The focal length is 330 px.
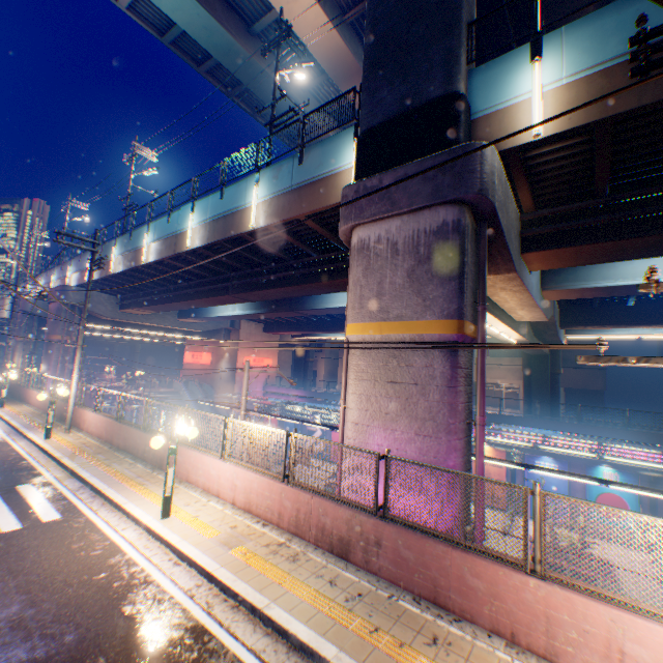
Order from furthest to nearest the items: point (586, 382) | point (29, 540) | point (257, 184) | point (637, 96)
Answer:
1. point (586, 382)
2. point (257, 184)
3. point (29, 540)
4. point (637, 96)

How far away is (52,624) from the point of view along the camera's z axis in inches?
194

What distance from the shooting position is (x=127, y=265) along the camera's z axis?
21469 millimetres

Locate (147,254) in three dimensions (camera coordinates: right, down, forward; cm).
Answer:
(-1100, -462, 1983)

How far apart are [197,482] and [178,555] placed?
11.0 feet

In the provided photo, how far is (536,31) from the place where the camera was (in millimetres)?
7910

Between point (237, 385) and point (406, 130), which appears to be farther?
point (237, 385)

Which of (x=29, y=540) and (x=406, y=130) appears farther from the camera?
(x=406, y=130)

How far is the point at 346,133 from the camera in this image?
11.2 metres

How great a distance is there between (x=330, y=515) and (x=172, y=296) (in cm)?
2195

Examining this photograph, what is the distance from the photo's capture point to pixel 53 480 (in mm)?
10406

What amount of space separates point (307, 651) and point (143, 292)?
27740mm

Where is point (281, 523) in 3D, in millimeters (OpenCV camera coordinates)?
(-1176, 4499, 7762)

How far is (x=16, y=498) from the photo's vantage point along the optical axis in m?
8.95

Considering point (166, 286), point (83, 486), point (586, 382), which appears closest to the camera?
point (83, 486)

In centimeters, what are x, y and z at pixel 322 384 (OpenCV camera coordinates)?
(-167, 1010, 6275)

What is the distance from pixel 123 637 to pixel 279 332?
121 ft

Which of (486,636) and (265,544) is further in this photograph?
(265,544)

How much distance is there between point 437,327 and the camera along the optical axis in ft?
25.3

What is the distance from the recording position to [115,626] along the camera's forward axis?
195 inches

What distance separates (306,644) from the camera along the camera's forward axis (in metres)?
4.63

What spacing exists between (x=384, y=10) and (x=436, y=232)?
24.8ft

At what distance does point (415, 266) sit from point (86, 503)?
10.7 m
